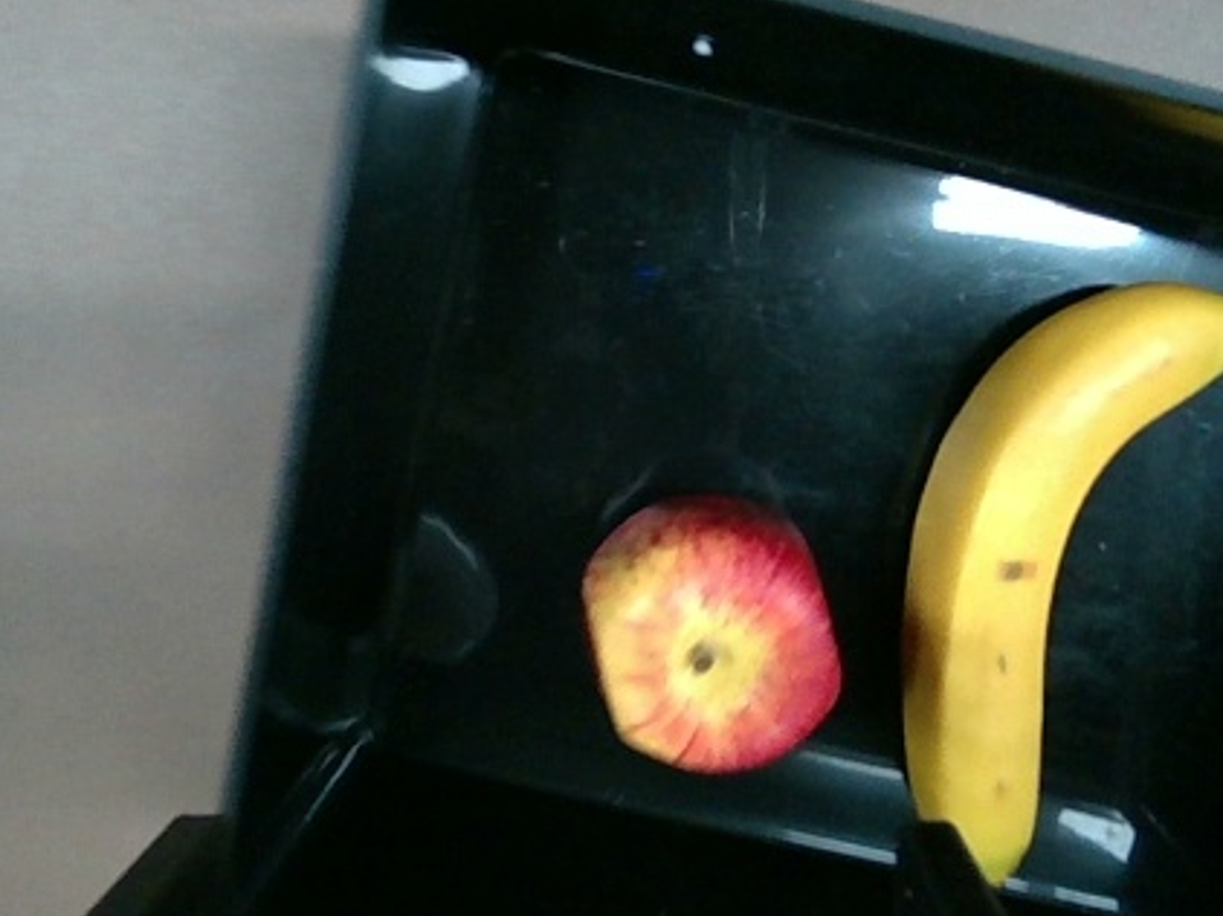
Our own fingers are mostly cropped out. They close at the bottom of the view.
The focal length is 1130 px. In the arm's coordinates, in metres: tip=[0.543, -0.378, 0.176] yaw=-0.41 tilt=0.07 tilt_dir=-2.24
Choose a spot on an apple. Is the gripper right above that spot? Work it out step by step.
Apple: at (708, 633)
Going straight down, the gripper lands at: (602, 631)
Gap right in the image: about 0.027 m
Gap up in the image: about 0.001 m
Image right, in the arm's axes = (cos(yaw), sin(yaw)) = (cos(-0.41), sin(-0.41)) = (0.917, -0.399)
Image up, in the arm's axes = (-sin(yaw), cos(yaw)) = (0.399, 0.917)
Move = gap right * image right + gap up * image up = 0.027 * (0.917, -0.399) + 0.001 * (0.399, 0.917) = (0.025, -0.010) m
Target = tip + move = (0.543, -0.378) + (0.025, -0.010) = (0.568, -0.388) m
Length of the move = sqrt(0.025^2 + (-0.010)^2) = 0.027 m
Lined up (within 0.02 m)? 0.027 >= 0.02, so no
